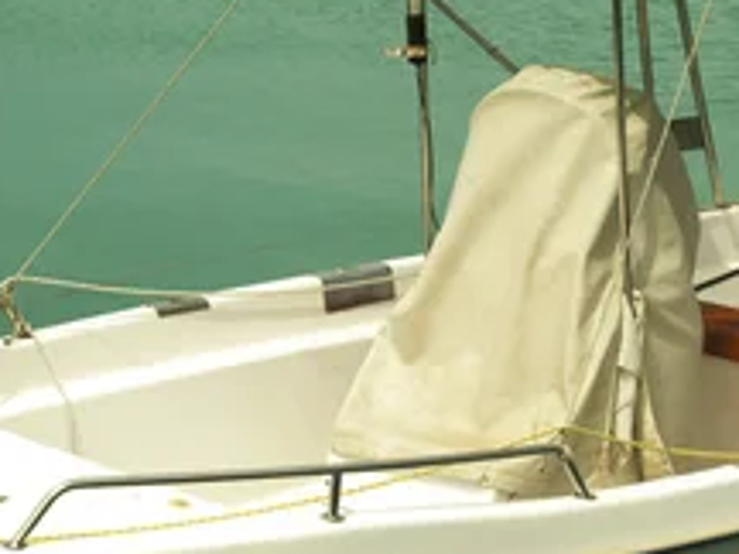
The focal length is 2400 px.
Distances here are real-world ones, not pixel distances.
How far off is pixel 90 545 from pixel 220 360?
176 centimetres

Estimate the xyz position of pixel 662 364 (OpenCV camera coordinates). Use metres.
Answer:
(0.83, 0.25, 6.85)

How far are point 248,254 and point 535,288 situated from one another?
4.89 metres

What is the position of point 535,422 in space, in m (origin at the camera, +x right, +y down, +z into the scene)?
(0.47, 0.41, 6.76)

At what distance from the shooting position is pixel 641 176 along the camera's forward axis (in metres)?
6.85

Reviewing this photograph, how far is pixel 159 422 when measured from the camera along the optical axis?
7.39 m

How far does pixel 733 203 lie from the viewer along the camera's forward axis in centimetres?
900

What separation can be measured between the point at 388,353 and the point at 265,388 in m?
0.61

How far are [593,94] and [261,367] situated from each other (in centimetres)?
145

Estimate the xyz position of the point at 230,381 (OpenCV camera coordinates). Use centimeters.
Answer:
(-44, 33, 756)

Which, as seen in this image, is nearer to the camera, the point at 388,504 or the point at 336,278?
the point at 388,504

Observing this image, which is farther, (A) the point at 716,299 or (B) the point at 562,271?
(A) the point at 716,299

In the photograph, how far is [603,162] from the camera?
684cm

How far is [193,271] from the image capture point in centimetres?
1136

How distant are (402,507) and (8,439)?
132 centimetres

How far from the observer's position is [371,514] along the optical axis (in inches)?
237

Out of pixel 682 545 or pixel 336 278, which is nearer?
pixel 682 545

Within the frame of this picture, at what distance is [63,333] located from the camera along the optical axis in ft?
24.5

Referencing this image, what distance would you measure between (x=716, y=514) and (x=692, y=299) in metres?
0.89

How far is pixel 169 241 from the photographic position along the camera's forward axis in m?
11.9

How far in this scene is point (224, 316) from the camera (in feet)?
25.6
